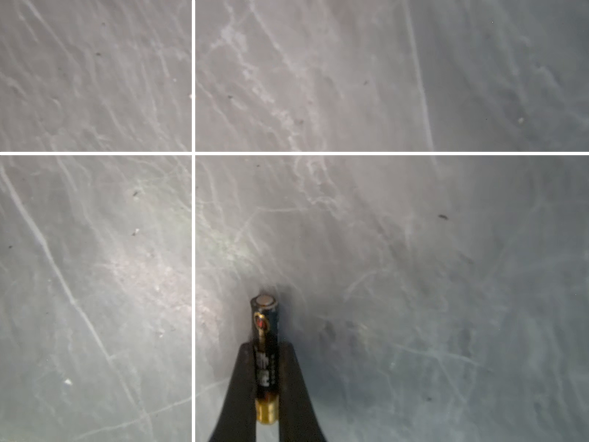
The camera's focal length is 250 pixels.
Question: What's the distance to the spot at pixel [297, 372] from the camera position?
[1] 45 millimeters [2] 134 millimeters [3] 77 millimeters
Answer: 3

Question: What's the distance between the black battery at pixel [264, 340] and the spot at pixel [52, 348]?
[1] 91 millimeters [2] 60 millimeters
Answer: 1

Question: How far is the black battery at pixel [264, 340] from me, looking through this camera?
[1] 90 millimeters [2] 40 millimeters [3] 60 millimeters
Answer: 1

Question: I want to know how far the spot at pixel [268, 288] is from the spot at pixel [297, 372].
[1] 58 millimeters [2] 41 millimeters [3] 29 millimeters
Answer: 3

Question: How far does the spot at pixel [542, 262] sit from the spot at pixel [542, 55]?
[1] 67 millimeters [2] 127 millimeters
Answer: 1

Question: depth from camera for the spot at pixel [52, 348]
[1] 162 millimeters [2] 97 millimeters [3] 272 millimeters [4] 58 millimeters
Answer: 2

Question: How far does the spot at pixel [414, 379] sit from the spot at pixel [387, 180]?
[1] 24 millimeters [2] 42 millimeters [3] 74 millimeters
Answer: 3

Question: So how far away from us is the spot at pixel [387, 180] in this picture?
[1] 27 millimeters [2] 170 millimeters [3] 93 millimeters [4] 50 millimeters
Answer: 3

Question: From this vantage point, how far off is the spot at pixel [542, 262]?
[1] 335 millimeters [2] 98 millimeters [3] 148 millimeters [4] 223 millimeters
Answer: 2

